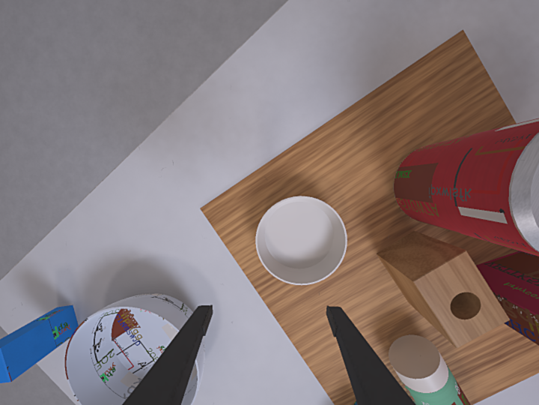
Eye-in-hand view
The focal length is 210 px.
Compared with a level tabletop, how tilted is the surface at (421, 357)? about 90 degrees
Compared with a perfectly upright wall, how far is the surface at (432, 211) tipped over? about 0 degrees
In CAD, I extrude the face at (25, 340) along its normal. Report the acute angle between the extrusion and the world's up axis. about 90 degrees
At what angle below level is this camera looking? about 83 degrees
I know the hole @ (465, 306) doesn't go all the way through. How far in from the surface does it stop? about 18 millimetres
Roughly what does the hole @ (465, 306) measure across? about 21 millimetres
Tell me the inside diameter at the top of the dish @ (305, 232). about 78 millimetres
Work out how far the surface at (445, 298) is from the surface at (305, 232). about 114 millimetres
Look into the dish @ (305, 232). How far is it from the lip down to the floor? about 20 millimetres
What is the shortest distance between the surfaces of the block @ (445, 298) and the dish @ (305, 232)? about 40 millimetres
